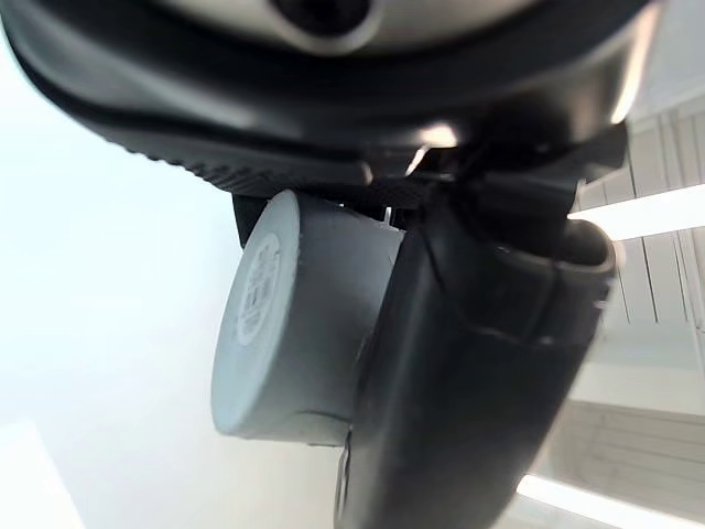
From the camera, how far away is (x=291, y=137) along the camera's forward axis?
50mm

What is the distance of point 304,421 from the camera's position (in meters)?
0.08

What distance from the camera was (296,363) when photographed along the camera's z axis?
0.242 feet

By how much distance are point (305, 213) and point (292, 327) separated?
0.03 m

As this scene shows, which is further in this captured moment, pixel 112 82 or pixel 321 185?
pixel 321 185

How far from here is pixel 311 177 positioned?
0.06m

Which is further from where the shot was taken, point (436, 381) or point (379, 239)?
point (379, 239)

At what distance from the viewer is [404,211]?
10.1 centimetres

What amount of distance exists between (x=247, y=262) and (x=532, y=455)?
0.283 feet

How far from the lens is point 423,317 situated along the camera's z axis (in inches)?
2.16

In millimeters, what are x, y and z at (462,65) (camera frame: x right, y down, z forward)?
(12, -28, 44)

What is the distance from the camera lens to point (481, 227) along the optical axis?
0.170 ft

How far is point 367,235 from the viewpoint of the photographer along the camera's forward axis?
0.09m

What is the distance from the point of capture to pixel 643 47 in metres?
0.04

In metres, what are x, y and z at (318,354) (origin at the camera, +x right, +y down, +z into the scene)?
(-0.011, 0.017, 0.075)

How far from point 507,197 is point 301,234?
1.74 inches

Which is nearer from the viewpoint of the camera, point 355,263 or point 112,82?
point 112,82

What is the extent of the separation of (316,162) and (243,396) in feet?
0.18

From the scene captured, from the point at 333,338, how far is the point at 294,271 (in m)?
0.02

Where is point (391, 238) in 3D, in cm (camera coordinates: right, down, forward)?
(0.6, -1.1, 8.9)
